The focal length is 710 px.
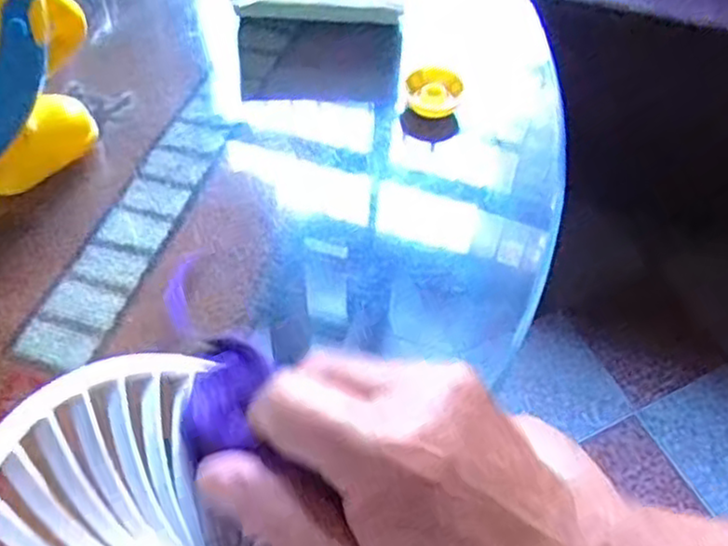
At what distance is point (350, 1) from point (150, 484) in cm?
34.4

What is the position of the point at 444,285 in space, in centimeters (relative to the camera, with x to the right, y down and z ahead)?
(4.3, 0.7, 37.9)

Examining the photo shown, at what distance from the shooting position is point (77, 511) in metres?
0.22

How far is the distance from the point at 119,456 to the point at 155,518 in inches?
0.93

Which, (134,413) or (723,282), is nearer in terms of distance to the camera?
(134,413)

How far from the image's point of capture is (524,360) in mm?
1027

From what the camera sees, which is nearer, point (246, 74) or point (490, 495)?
point (490, 495)

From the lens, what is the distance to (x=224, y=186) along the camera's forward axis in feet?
1.38

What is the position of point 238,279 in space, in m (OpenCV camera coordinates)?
(-0.068, 0.003, 0.387)

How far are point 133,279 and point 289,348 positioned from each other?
9.4 cm

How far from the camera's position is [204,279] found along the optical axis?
0.39 meters

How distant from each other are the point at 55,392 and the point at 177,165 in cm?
23.4

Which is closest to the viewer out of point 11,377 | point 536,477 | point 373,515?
point 373,515

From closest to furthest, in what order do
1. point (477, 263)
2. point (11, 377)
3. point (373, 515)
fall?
point (373, 515)
point (11, 377)
point (477, 263)

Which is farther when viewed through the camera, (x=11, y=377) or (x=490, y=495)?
(x=11, y=377)

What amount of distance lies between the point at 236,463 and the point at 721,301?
1035 mm

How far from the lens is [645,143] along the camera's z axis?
971 mm

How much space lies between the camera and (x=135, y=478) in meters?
0.24

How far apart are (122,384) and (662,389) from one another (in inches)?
36.70

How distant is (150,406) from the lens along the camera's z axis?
10.00 inches

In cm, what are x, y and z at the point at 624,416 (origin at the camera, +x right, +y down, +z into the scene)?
(36.4, 20.1, 99.9)

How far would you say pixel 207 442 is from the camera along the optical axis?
0.24m

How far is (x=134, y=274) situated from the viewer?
387 mm
